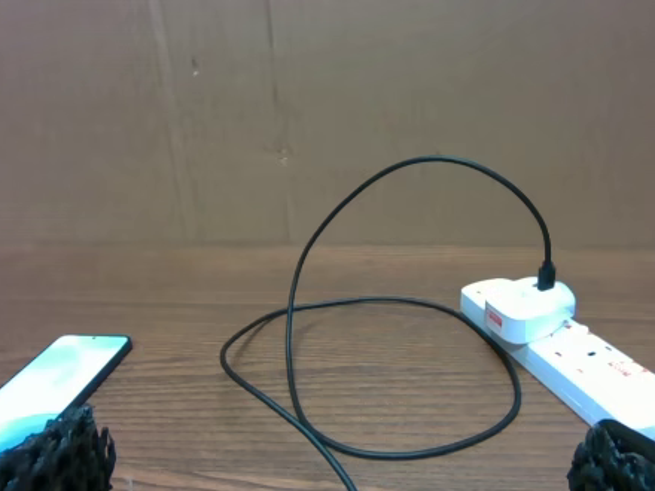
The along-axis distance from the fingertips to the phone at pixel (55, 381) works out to 0.245 metres.
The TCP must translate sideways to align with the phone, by 0.247 metres left.
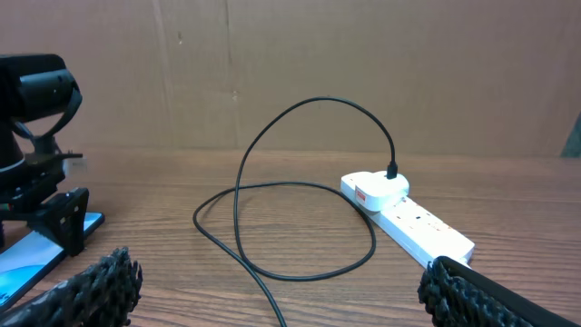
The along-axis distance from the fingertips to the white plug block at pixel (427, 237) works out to 0.201 metres.
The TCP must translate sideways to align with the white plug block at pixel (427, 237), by 0.159 metres right.
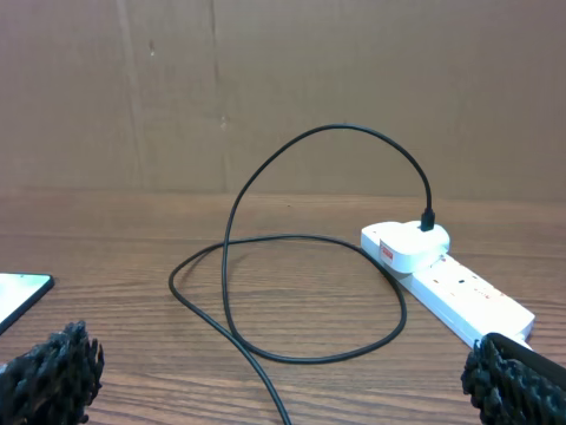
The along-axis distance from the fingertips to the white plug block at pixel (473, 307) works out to 0.201 metres.
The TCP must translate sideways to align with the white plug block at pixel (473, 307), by 0.159 metres right.
